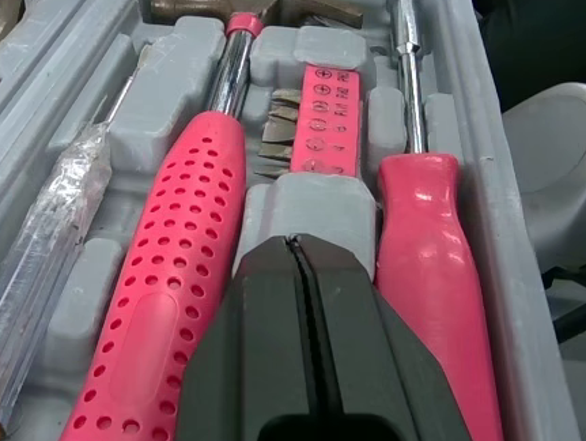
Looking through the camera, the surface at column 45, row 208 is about 10.5 cm away.
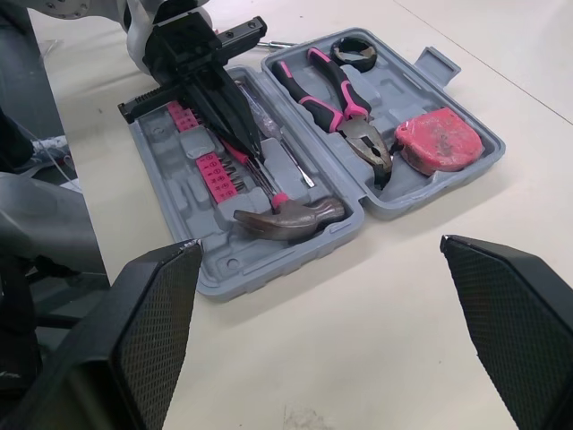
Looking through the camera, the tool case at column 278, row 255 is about 22.0 cm away.
